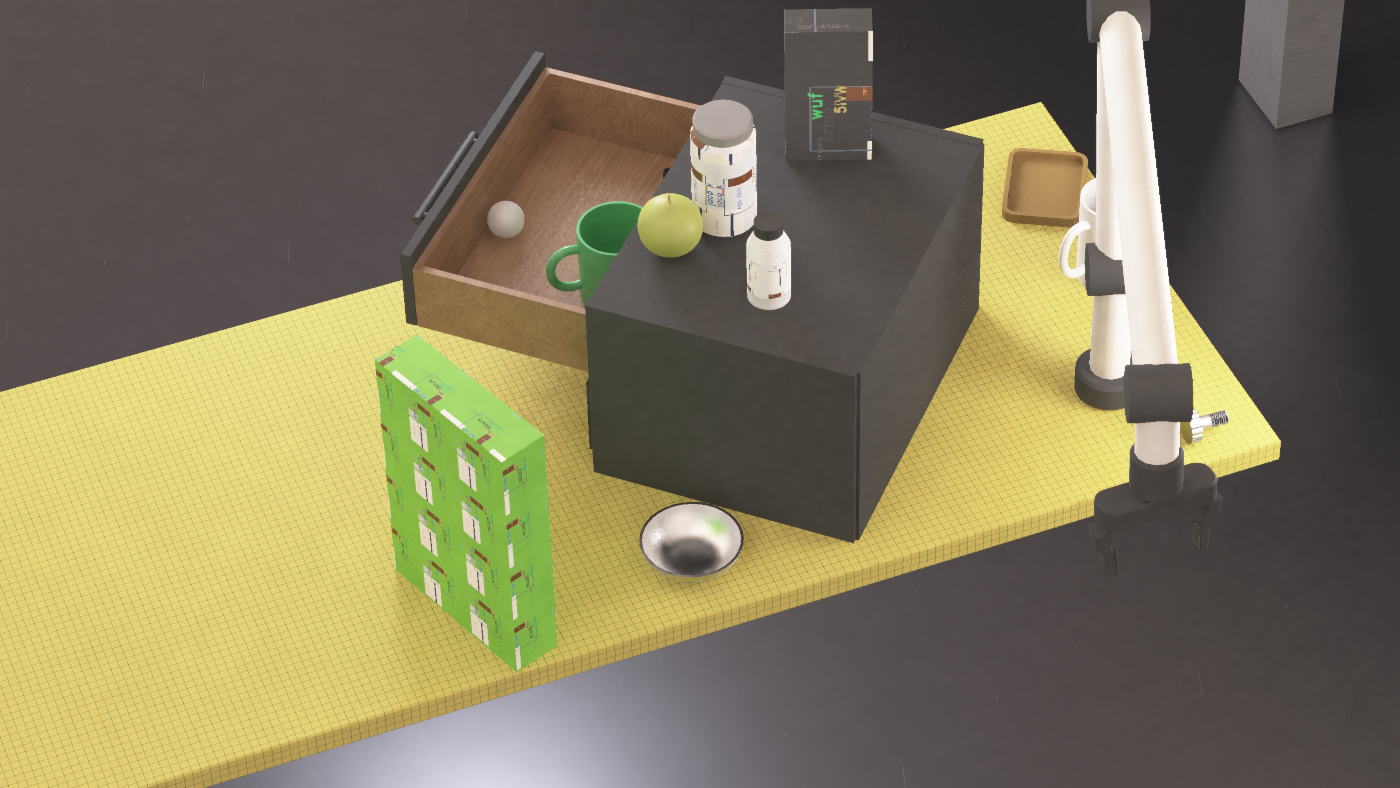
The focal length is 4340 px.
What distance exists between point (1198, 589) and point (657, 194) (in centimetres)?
121.7

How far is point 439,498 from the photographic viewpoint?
14.047 ft

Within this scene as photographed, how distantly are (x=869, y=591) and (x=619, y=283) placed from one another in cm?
111.8

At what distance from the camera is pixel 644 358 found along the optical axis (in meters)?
4.397

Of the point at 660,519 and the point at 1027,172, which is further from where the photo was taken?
the point at 1027,172

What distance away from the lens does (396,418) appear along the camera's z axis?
426.7 centimetres

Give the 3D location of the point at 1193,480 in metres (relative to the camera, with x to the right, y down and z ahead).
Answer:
(0.471, 0.083, 4.136)

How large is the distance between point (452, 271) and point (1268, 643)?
4.309 ft

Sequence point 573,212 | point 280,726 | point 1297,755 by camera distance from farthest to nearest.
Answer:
point 1297,755 > point 573,212 > point 280,726

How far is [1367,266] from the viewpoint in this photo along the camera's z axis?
5830 millimetres

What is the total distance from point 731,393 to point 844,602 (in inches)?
42.02

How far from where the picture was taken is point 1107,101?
4311 mm

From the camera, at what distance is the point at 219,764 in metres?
4.266

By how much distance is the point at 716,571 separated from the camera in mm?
4396

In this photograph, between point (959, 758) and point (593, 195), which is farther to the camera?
point (959, 758)

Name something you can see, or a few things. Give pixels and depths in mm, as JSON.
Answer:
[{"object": "bowl", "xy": [691, 541], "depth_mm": 4464}, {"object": "ball", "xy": [505, 219], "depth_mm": 4590}]

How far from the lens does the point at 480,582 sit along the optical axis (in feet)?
14.123

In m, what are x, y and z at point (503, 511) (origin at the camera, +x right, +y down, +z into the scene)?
(-0.190, 0.113, 4.185)
